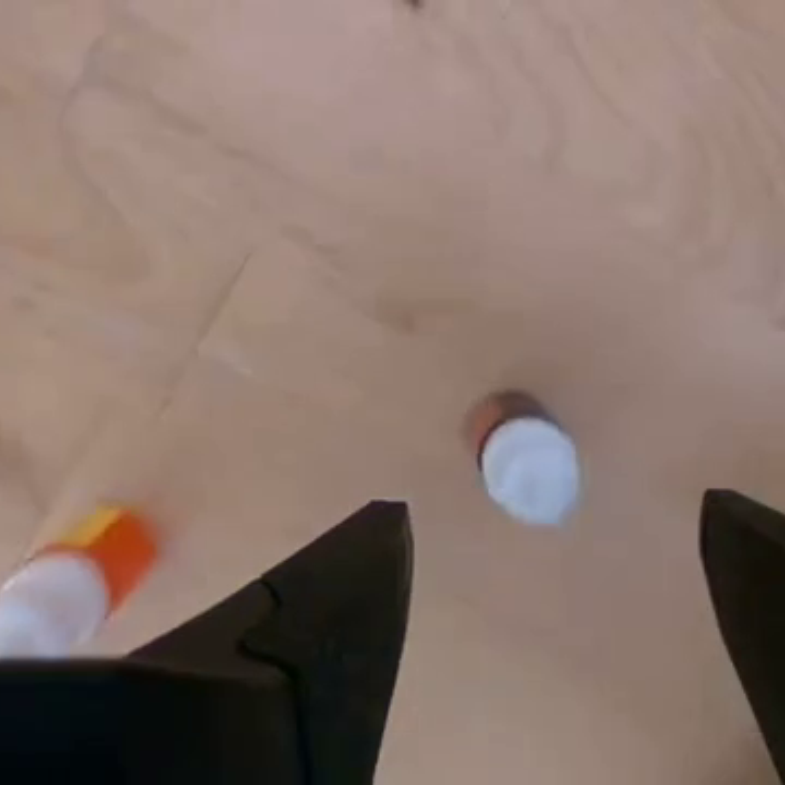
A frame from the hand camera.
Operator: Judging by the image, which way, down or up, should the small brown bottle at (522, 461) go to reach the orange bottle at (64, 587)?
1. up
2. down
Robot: 2
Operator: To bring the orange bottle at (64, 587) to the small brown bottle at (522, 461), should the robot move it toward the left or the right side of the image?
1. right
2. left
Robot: 1
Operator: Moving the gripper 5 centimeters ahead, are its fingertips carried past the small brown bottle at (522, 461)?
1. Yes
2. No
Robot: 1
